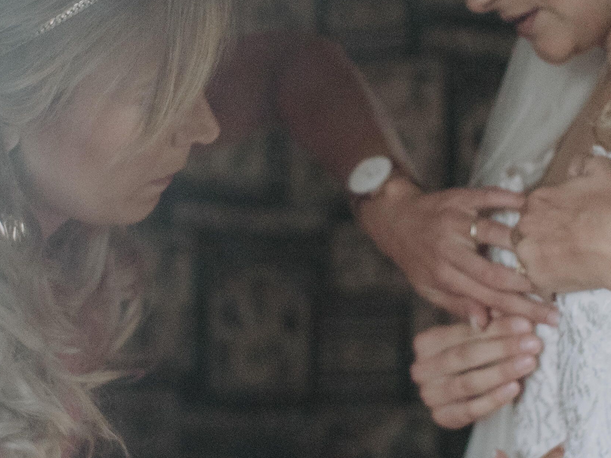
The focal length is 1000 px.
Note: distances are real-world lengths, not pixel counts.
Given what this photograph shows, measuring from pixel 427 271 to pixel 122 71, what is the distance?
0.56 metres

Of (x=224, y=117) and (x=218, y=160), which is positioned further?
(x=218, y=160)

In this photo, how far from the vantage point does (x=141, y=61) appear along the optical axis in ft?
3.42

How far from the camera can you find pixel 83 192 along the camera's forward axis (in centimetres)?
112

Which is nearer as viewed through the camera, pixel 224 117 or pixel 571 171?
pixel 571 171

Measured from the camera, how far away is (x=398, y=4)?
10.7ft

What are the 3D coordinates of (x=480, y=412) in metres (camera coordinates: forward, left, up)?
(1.30, -0.23, -0.24)

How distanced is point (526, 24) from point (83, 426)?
0.76 meters

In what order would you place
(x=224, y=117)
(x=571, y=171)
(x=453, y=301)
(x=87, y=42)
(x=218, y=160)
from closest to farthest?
1. (x=87, y=42)
2. (x=571, y=171)
3. (x=453, y=301)
4. (x=224, y=117)
5. (x=218, y=160)

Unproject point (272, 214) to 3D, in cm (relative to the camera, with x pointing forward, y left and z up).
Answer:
(325, 10, 5)

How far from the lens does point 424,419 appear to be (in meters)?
3.20

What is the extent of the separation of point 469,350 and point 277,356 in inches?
77.0

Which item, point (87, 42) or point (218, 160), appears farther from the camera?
point (218, 160)

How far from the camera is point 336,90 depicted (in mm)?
1771

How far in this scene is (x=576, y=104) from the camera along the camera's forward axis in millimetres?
1537

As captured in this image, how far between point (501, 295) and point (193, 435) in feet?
6.63

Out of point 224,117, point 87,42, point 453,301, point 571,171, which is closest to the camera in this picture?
point 87,42

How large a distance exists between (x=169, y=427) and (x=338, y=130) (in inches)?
65.9

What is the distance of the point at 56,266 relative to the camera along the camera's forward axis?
124 cm

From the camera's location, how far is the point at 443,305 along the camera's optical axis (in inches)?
54.8

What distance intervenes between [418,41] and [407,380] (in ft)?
3.63

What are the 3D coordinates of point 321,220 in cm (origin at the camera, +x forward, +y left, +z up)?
(328, -5, 3)

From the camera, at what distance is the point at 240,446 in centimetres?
309
